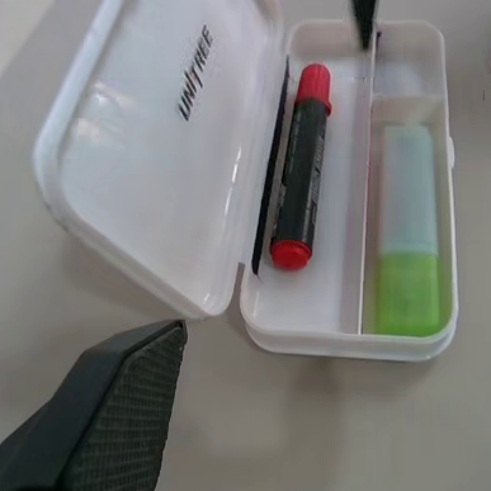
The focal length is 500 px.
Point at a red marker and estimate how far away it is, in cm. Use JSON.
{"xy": [300, 163], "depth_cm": 23.5}
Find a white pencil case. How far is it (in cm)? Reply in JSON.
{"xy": [346, 336], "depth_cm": 20.0}
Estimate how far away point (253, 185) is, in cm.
22.4
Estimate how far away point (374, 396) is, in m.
0.212
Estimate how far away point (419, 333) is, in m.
0.206
